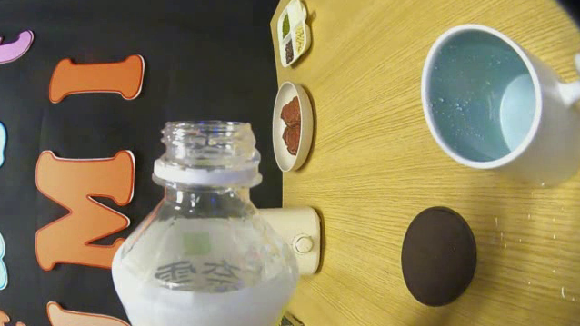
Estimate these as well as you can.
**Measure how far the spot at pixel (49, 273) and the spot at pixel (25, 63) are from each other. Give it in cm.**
I get 79.3 centimeters.

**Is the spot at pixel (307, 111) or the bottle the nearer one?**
The bottle.

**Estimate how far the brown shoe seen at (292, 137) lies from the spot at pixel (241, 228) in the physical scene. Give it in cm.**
This image doesn't seem to have a brown shoe in it.

